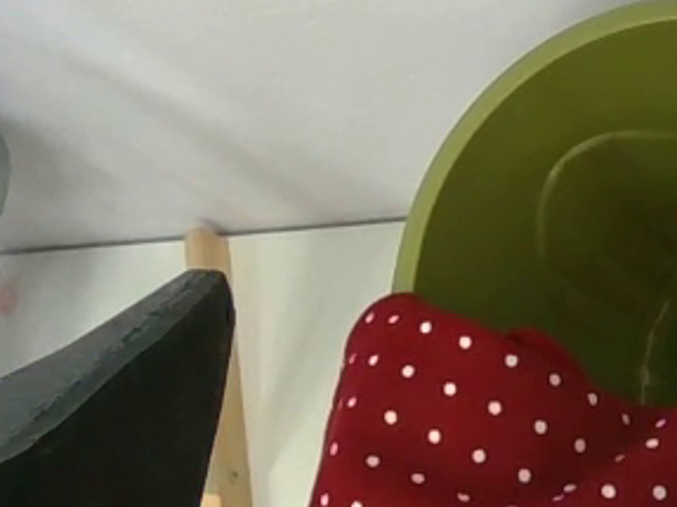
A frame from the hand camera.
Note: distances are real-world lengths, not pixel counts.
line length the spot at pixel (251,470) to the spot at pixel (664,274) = 23.8 centimetres.
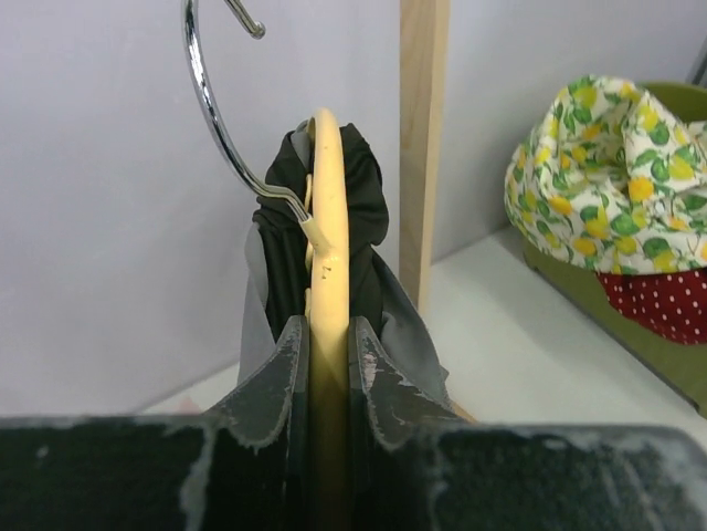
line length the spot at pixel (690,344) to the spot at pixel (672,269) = 7.6 centimetres.
